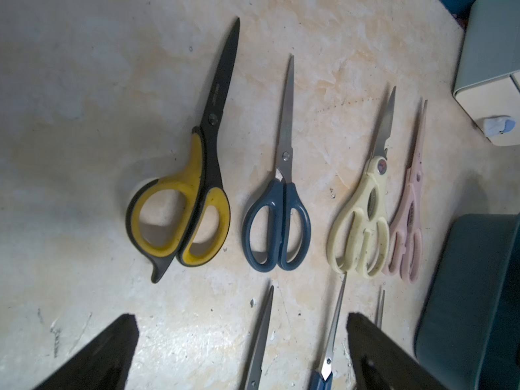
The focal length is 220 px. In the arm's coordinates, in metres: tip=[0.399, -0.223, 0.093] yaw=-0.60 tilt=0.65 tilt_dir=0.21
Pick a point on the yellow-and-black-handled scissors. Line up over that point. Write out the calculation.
Yellow-and-black-handled scissors: at (200, 192)
Going straight down, the gripper lands at: (197, 271)
Gap right in the picture ≈ -0.001 m
Gap up in the picture ≈ 0.054 m
Picture right, in the arm's axes = (cos(yaw), sin(yaw)) = (cos(-0.60), sin(-0.60)) = (0.825, -0.565)
Picture up, in the arm's axes = (-sin(yaw), cos(yaw)) = (0.565, 0.825)
Move = gap right × picture right + gap up × picture up = -0.001 × (0.825, -0.565) + 0.054 × (0.565, 0.825) = (0.030, 0.045) m
Target = tip + move = (0.399, -0.223) + (0.030, 0.045) = (0.429, -0.178) m
Length of the move = √(0.030² + 0.045²) = 0.054 m
Lined up to begin with (within 0.02 m)? 0.054 ≥ 0.02, so no
